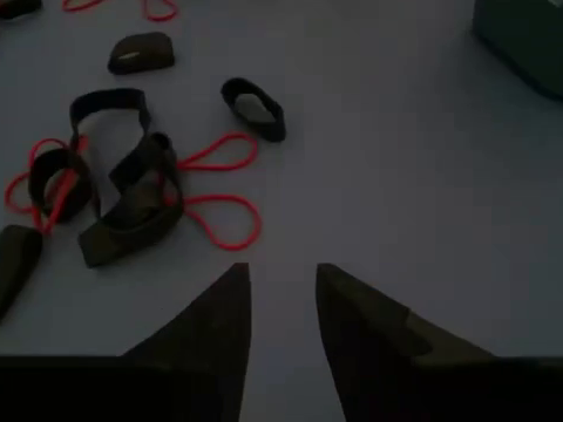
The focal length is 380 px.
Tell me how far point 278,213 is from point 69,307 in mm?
131

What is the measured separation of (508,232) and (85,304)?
0.770ft

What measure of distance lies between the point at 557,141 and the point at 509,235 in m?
0.077

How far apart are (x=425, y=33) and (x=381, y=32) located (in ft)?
0.106

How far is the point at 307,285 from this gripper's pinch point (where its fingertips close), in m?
0.097

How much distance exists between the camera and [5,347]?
0.195 metres

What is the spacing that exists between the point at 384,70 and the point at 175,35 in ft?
0.598

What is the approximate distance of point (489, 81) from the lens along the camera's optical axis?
0.272 metres

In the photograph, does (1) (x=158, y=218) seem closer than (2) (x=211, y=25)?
Yes

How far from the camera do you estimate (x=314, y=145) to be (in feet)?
0.830

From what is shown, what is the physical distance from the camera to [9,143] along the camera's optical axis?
0.909 ft

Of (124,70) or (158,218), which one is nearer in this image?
(158,218)

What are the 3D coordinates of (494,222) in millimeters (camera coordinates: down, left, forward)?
(6, -115, 216)

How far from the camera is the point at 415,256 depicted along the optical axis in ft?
0.684

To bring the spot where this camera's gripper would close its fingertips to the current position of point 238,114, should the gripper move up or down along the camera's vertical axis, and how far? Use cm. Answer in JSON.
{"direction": "up", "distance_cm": 8.4}

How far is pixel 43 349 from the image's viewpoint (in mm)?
193

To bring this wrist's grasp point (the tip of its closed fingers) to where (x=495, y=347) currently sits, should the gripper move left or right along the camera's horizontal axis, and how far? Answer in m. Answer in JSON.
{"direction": "right", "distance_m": 0.096}

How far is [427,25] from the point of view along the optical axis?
1.014 feet

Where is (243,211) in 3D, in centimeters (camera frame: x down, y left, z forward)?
(0.0, 2.3, 23.1)

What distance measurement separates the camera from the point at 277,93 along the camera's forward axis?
0.282 m

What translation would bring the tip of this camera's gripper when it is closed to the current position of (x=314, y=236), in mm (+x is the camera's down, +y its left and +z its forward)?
(-5, -16, 109)

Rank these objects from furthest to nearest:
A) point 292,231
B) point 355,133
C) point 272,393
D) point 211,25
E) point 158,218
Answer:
point 211,25, point 355,133, point 292,231, point 158,218, point 272,393

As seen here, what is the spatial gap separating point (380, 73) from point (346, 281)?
0.233 metres

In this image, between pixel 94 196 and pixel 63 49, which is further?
pixel 63 49

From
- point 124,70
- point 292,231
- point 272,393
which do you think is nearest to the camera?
point 272,393

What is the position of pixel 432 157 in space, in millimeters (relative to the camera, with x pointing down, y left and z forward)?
(-33, -92, 242)

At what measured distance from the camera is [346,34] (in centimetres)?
31.2
